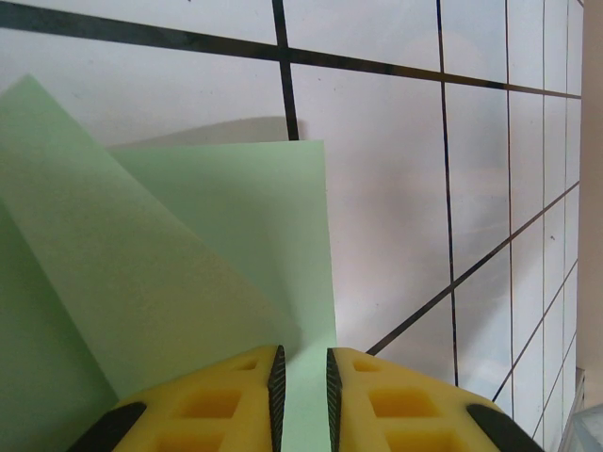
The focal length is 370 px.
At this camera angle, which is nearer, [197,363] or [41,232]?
[41,232]

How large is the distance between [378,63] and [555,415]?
0.468 meters

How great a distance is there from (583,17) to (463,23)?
42.6cm

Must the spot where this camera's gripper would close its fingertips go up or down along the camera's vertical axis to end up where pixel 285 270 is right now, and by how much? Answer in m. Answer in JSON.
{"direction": "up", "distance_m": 0.023}

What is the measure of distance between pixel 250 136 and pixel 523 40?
25.8 centimetres

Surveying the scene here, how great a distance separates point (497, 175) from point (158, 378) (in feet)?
0.733

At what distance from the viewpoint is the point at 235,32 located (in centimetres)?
8.7

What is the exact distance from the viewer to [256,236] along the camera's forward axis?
9.1 centimetres

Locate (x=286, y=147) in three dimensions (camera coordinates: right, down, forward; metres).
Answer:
(-0.003, -0.021, 0.096)

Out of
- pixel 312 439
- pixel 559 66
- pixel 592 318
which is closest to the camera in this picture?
pixel 312 439

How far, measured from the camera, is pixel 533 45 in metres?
0.277

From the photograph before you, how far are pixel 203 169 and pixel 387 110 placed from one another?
8.3cm

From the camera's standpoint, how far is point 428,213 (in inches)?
6.41

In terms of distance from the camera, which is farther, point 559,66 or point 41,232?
point 559,66

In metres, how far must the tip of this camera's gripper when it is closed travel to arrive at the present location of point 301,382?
0.017

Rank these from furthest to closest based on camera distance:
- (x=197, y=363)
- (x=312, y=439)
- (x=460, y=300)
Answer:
(x=460, y=300) → (x=312, y=439) → (x=197, y=363)

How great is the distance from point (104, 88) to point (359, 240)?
8.7 cm

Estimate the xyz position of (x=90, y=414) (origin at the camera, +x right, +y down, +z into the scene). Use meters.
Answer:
(-0.038, 0.034, 0.067)

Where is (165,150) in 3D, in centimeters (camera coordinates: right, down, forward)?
(-2.7, -1.5, 7.4)

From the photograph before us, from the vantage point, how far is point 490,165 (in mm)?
219

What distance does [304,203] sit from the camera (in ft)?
0.333

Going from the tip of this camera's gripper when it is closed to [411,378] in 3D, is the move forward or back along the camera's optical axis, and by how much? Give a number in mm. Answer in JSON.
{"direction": "back", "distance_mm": 21}

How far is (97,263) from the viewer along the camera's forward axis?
6.5 cm

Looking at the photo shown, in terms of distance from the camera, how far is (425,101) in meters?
0.156

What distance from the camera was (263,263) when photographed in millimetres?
93

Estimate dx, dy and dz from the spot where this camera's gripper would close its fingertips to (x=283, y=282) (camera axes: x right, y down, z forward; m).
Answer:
(-0.006, -0.020, 0.004)

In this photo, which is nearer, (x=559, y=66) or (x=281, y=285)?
(x=281, y=285)
